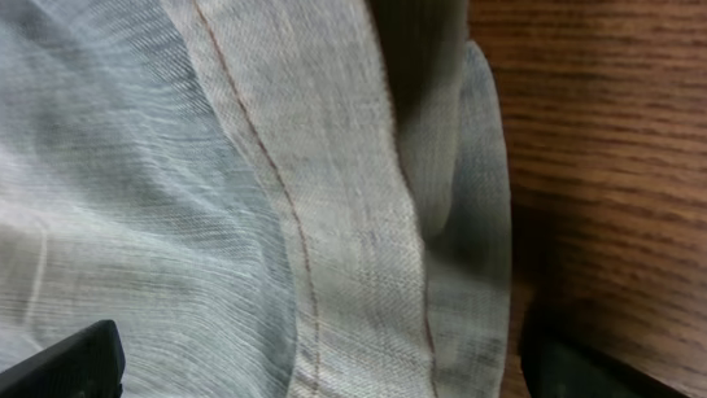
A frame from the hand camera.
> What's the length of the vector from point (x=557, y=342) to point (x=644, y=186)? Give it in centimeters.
3.4 centimeters
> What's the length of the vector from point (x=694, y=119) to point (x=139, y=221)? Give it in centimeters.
13.5 centimeters
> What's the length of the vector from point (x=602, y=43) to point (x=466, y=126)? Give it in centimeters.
2.7 centimeters
